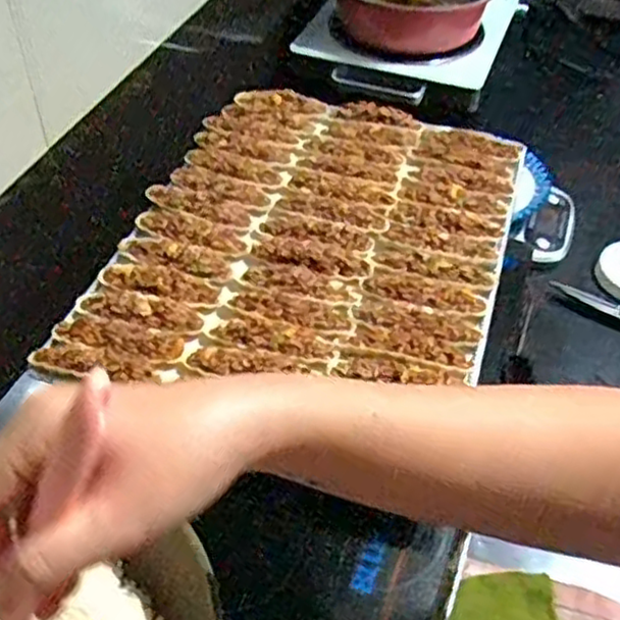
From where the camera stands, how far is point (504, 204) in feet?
2.312

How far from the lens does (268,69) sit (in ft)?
3.576

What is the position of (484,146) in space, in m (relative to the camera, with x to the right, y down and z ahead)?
(0.180, -0.168, 0.760)

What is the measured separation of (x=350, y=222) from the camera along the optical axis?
2.177ft

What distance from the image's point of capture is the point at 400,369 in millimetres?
533

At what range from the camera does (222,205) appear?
0.675 metres

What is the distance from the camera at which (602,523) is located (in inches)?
13.31

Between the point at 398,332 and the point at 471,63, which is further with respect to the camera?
the point at 471,63

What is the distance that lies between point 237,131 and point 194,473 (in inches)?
22.38

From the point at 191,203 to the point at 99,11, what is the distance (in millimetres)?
748

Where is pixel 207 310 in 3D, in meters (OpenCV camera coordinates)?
(-0.084, 0.001, 0.594)

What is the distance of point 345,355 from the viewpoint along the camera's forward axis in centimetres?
55.5

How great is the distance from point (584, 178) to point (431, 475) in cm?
142.8

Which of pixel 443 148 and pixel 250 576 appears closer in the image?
pixel 250 576

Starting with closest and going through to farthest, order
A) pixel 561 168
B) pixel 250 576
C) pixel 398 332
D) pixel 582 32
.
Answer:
1. pixel 250 576
2. pixel 398 332
3. pixel 582 32
4. pixel 561 168

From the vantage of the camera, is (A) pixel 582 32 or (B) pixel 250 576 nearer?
(B) pixel 250 576

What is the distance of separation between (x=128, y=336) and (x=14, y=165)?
167 mm

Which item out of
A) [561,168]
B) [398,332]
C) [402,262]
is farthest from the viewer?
[561,168]

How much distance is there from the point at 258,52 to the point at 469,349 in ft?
2.264

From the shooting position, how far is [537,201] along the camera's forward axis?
82.1cm

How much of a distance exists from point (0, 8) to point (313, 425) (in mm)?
434

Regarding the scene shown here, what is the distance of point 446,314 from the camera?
590 millimetres

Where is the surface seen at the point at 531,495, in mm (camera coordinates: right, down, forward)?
(100, 83, 327)
